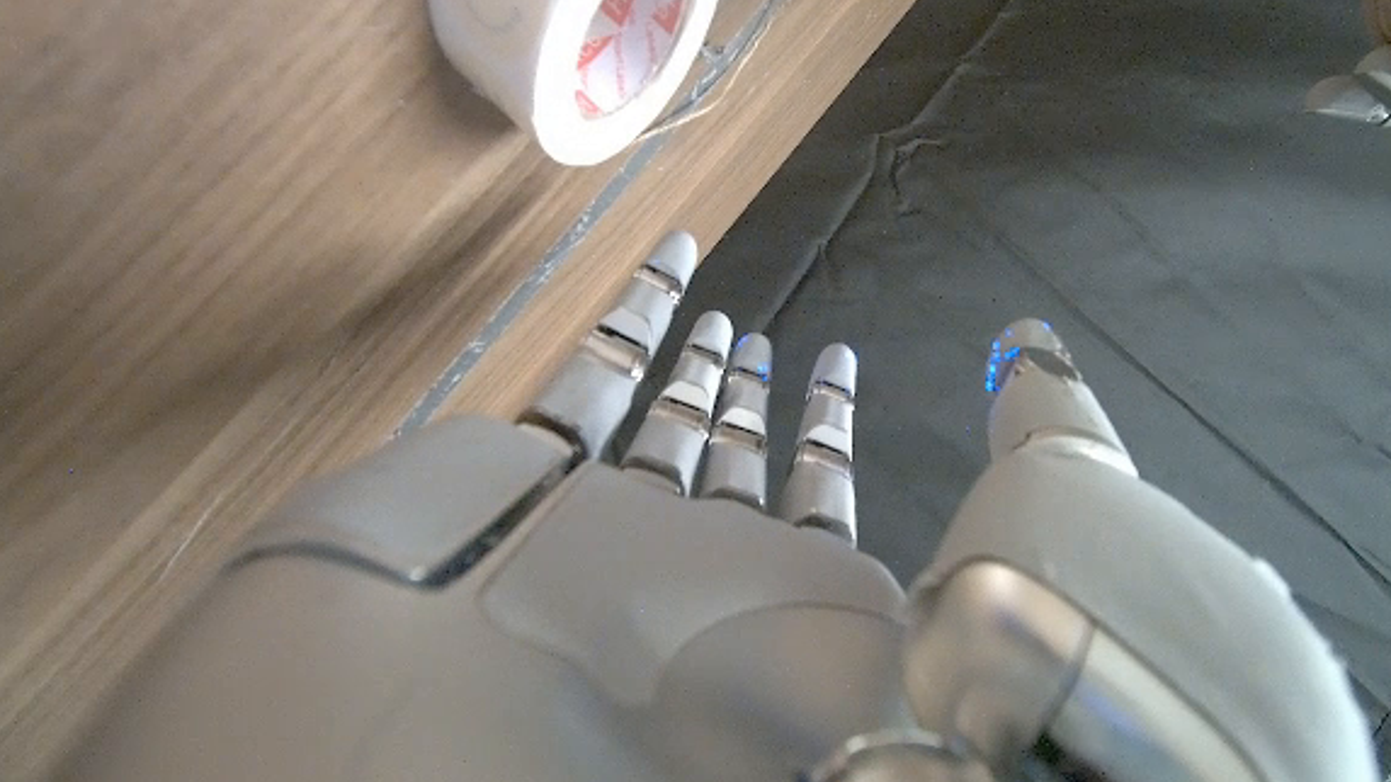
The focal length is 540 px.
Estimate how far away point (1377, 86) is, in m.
0.191
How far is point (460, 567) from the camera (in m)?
0.061
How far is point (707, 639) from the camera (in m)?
0.060
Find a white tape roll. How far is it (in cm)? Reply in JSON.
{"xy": [571, 1], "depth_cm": 10.5}
